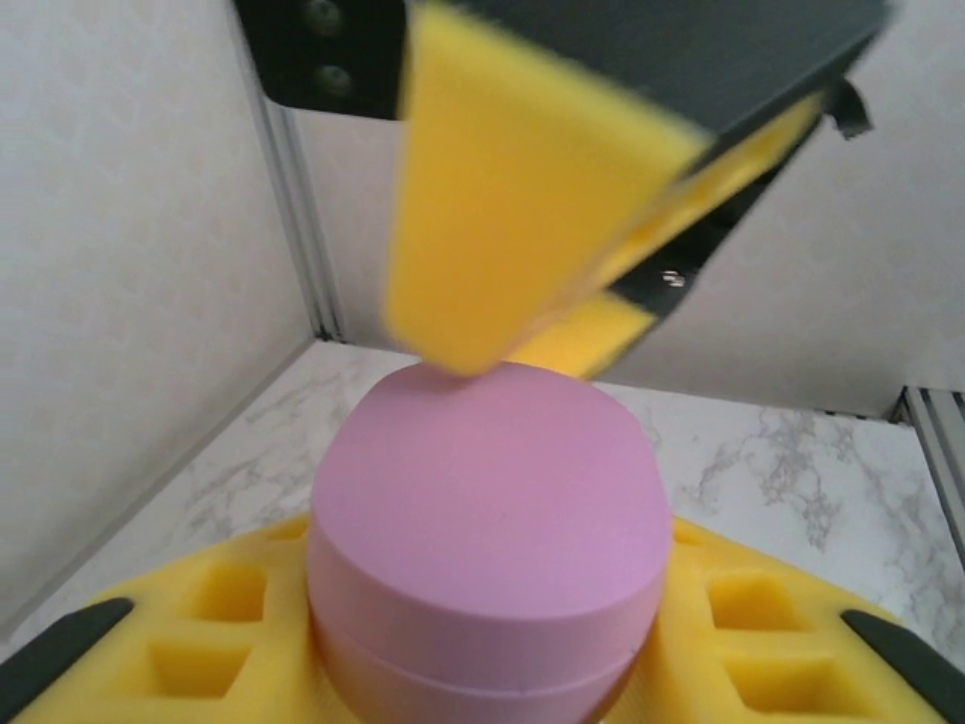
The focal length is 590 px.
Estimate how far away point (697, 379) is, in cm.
71.5
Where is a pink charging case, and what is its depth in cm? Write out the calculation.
Position in the image: (490, 527)
Edge pixels: (308, 543), (670, 543)
Span in the image = 670 − 308 = 362 px
Actual span ≈ 3.6 cm
Depth = focal length × actual span ÷ span in the image = 590 × 3.6 ÷ 362 = 5.9 cm
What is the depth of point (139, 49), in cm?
53.5
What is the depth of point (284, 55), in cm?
14.5
